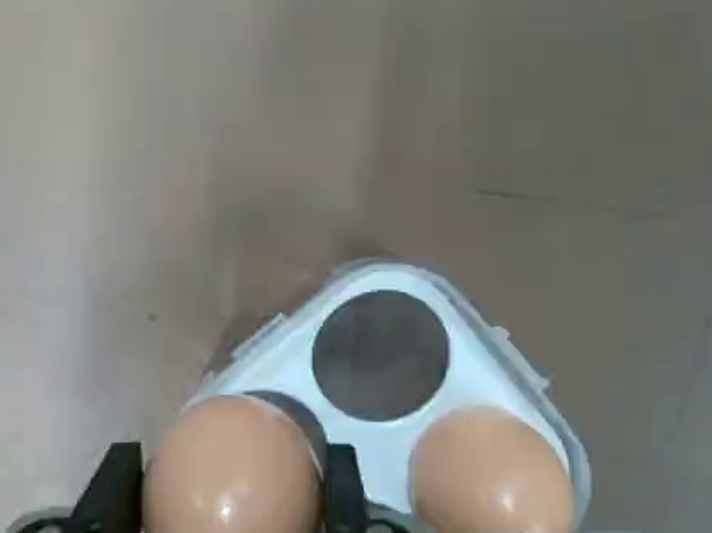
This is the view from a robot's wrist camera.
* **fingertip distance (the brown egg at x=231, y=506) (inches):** 1.0
